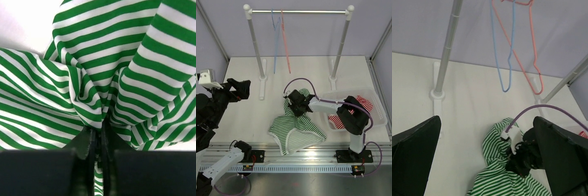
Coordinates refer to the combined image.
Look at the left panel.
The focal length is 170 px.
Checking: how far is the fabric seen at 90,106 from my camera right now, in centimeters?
roughly 12 centimeters
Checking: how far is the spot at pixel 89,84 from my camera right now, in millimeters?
roughly 119 millimeters
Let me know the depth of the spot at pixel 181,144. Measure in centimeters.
roughly 16 centimeters
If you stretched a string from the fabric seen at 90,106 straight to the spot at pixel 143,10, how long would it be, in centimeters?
roughly 7 centimeters
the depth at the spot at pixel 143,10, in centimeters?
roughly 11 centimeters
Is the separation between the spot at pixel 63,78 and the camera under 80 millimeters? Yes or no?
no
